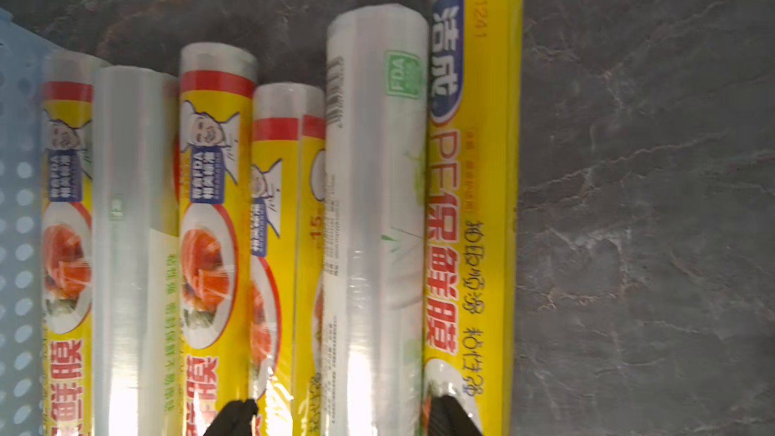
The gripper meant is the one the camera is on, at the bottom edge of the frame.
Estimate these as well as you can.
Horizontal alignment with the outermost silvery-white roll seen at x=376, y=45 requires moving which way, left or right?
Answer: Right
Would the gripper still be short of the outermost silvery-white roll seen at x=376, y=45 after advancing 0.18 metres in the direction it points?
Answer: No
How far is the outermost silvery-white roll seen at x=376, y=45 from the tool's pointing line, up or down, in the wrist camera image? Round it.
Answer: 0.08 metres up
